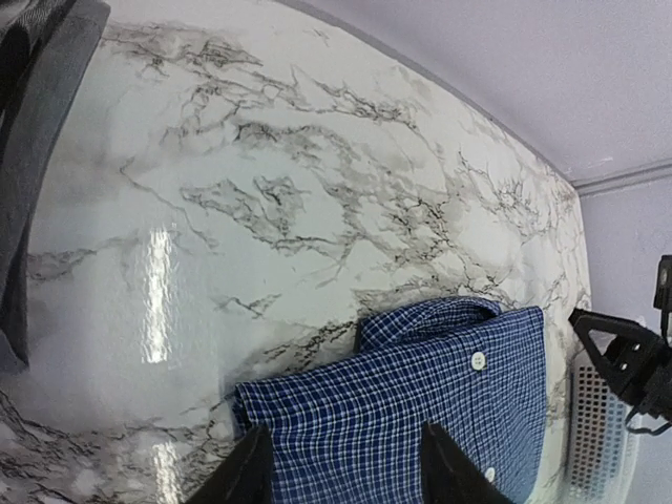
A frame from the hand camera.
Query: Is the fingertip distance to the plaid cloth at (343, 420) shorter than 4.1 cm?
Result: No
